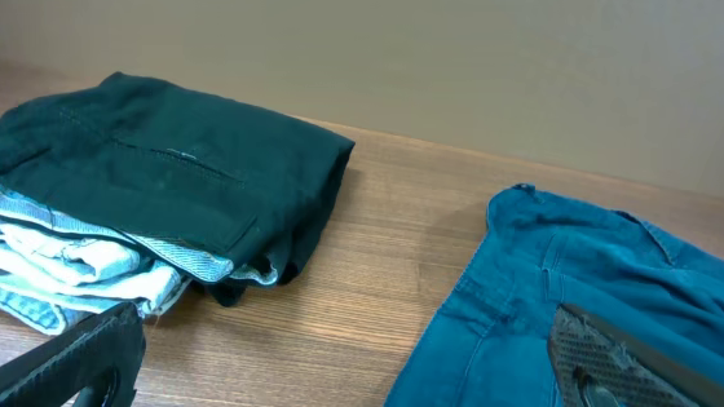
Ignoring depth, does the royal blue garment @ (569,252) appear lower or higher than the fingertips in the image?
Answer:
In the image, the royal blue garment @ (569,252) appears higher than the fingertips.
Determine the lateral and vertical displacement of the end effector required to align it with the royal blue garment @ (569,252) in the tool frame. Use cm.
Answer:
The alignment correction needed for the royal blue garment @ (569,252) in the tool frame is 21cm to the right and 17cm down.
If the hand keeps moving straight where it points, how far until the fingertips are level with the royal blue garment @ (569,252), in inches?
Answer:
Roughly 10in.
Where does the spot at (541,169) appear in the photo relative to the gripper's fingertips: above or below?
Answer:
In the photo, the spot at (541,169) is above the gripper's fingertips.
